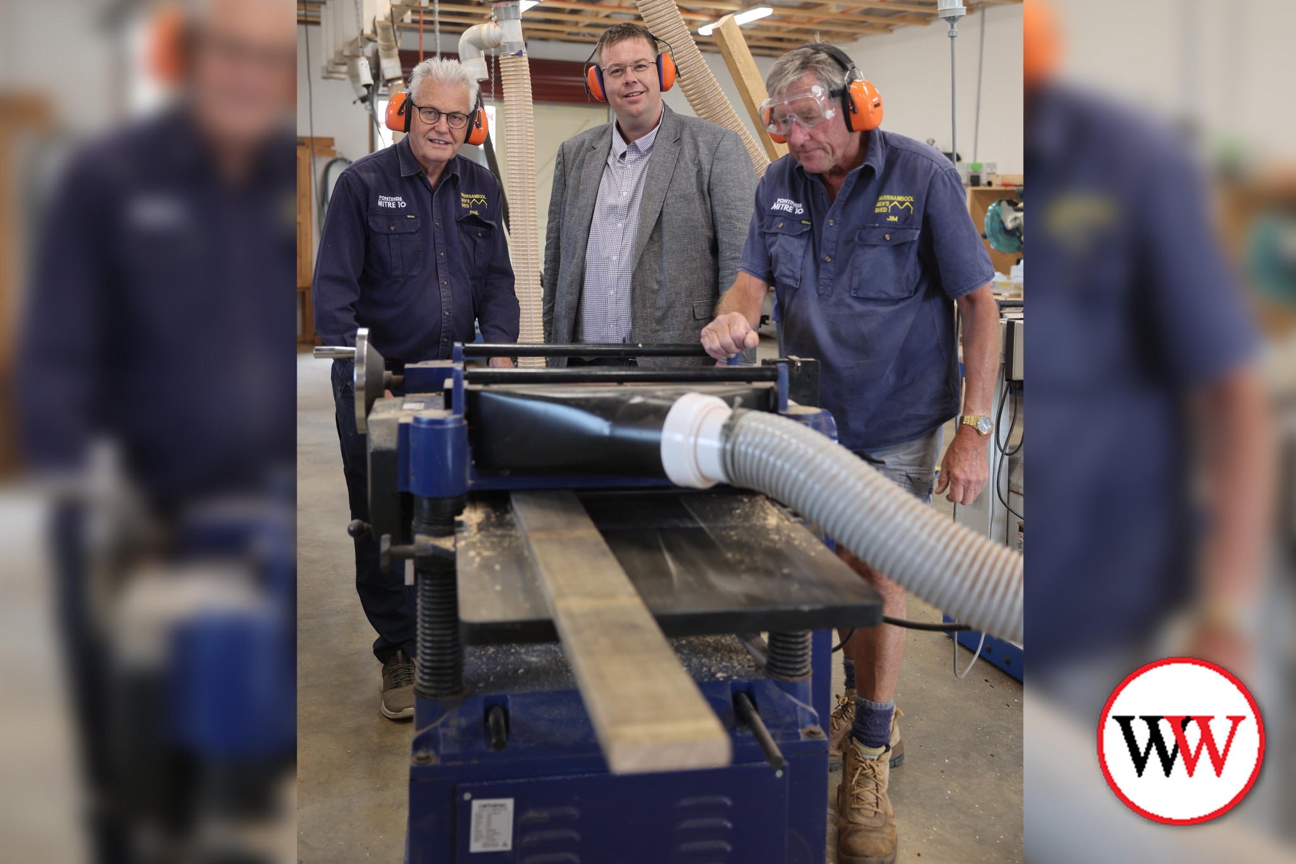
(1) Is the man wearing safety glasses at <412, 303>'s width bigger than 1 metre?
Solution: No.
(2) I'm curious how long the man wearing safety glasses at <412, 303> is. In metres, please. Just the number.
Solution: 1.79
(3) Tell me the distance from the camera to the ribbed ducting hose at <523, 200>. In metres, please. Just the number.
Solution: 3.54
